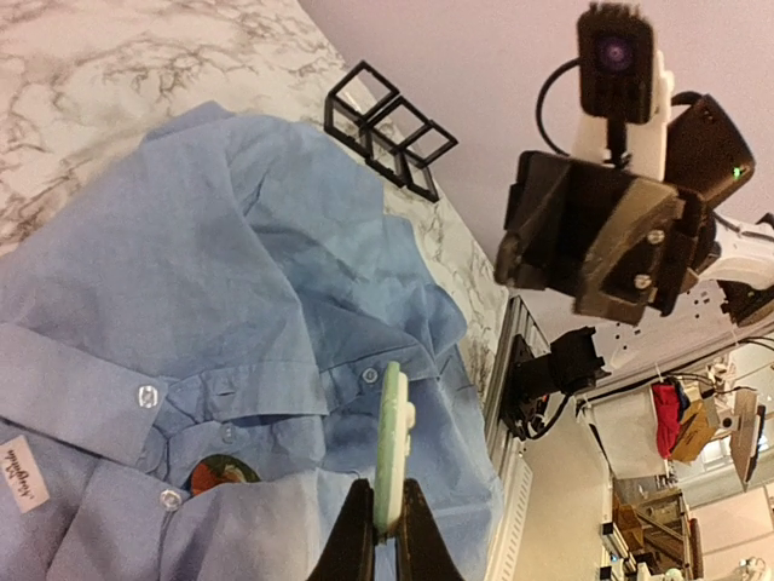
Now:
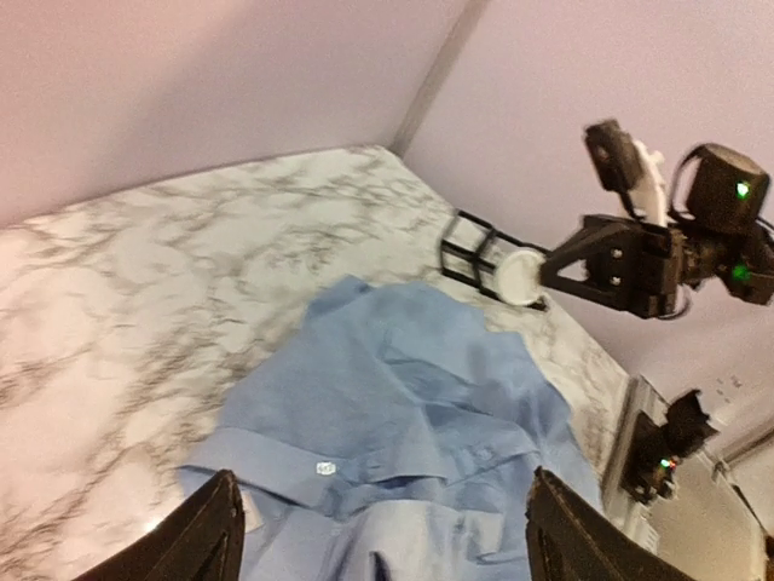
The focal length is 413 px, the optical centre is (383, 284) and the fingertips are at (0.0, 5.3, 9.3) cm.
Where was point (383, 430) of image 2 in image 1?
[239, 336]
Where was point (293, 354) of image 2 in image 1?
[109, 198]
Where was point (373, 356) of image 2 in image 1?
[232, 214]
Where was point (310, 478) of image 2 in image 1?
[124, 413]
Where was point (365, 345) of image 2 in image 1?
[223, 195]
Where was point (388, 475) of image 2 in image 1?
[247, 410]
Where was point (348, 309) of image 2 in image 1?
[207, 134]
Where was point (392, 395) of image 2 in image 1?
[255, 280]
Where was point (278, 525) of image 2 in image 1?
[77, 494]
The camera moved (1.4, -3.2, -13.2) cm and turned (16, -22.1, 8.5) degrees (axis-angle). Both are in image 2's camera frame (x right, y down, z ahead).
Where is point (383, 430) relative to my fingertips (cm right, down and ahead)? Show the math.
Same point in image 1: (239, 336)
Lens distortion: too large to triangulate
Estimated depth ≈ 34.5 cm
Right of the camera ≈ 0.0 cm
Down from the camera ≈ 12.7 cm
Offset = (right, down, depth) − fingertips = (0.0, 12.7, 34.5) − (0.0, 5.3, 9.3) = (0.0, 7.4, 25.2) cm
Between the fingers? no
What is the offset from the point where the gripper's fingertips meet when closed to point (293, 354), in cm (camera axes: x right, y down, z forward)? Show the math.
Same point in image 1: (109, 198)
Lens distortion: too large to triangulate
Estimated depth ≈ 33.8 cm
Right of the camera ≈ -7.6 cm
Down from the camera ≈ 5.8 cm
Offset = (right, down, depth) − fingertips = (-7.6, 5.8, 33.8) − (0.0, 5.3, 9.3) = (-7.6, 0.5, 24.5) cm
Between the fingers? no
